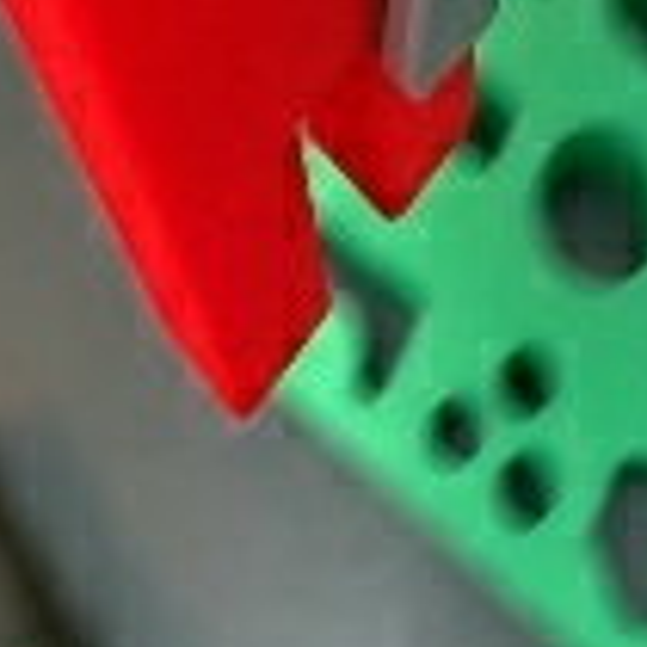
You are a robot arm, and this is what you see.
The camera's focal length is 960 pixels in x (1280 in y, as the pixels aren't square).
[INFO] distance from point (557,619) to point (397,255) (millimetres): 123
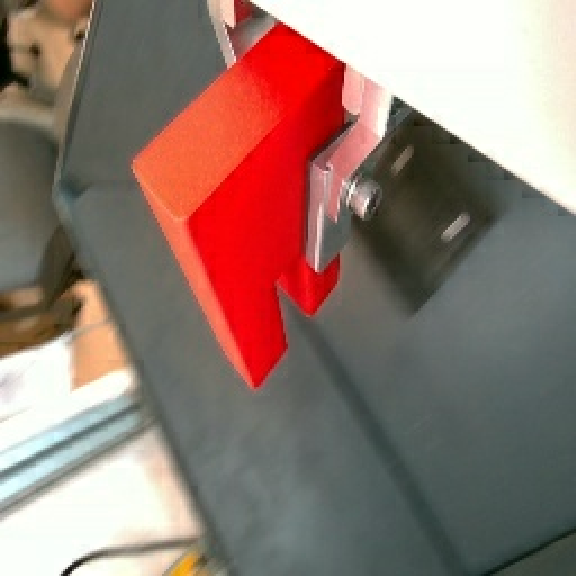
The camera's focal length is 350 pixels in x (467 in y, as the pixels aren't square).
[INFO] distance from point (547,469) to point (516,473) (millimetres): 27
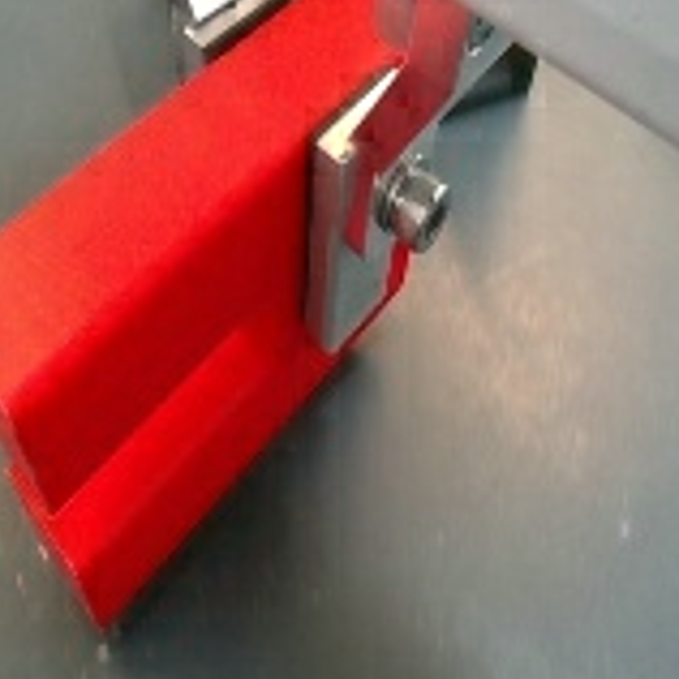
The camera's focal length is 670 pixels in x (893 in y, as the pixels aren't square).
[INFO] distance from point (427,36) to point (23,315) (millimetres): 80
